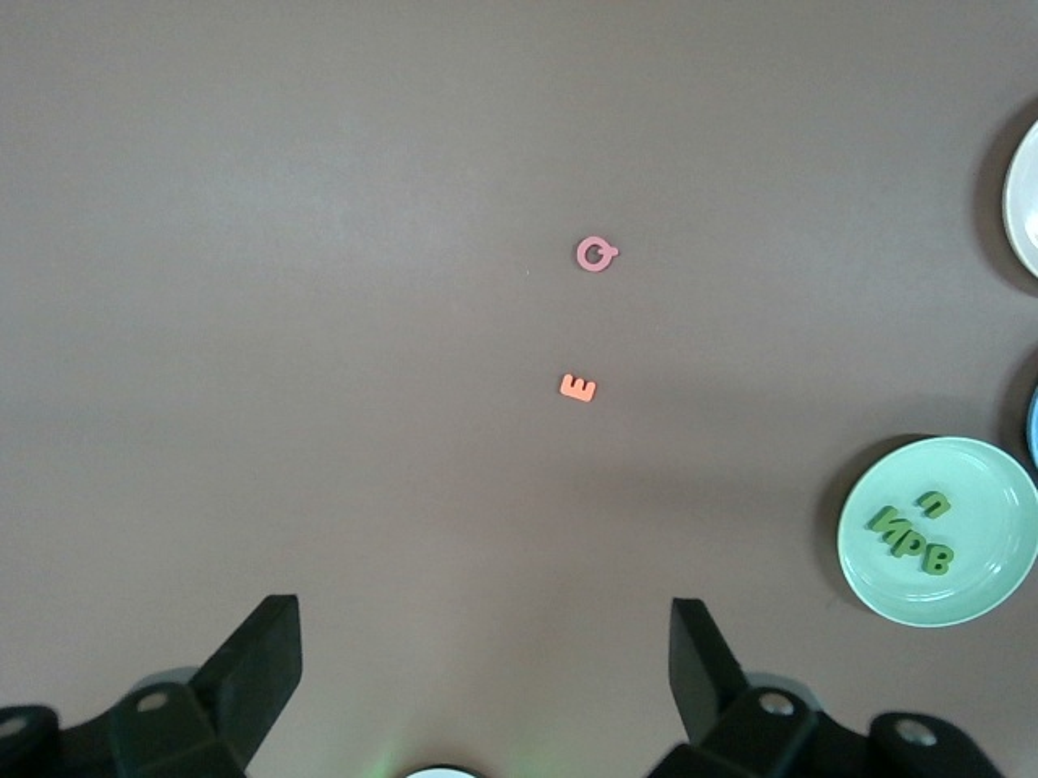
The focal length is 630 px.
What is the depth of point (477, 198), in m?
0.599
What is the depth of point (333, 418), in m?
0.638
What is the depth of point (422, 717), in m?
0.691
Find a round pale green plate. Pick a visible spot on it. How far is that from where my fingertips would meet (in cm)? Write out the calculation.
Where the fingertips would meet: pixel (484, 633), depth ≈ 16.4 cm
Round pale green plate: pixel (990, 527), depth ≈ 63.4 cm
Ahead = object depth − fingertip depth = 63.4 − 16.4 = 47.0 cm
Right of the fingertips ≈ 48.5 cm
Down from the fingertips ≈ 7.2 cm
Straight-line distance = √(ahead² + right² + down²) = √(47.0² + 48.5² + 7.2²) = 67.9 cm
